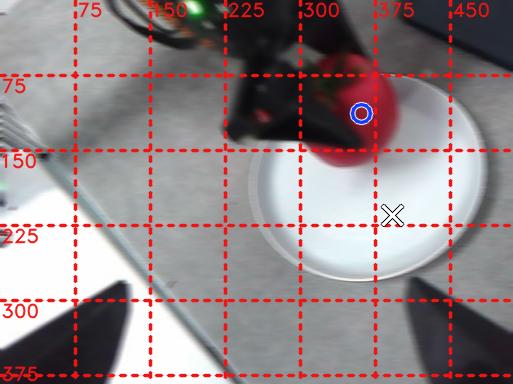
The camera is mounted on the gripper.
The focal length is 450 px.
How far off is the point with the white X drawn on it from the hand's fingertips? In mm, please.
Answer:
256
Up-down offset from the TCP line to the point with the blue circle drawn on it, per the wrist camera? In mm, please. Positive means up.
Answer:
+3
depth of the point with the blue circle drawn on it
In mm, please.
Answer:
315
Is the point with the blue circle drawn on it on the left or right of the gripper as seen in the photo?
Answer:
right
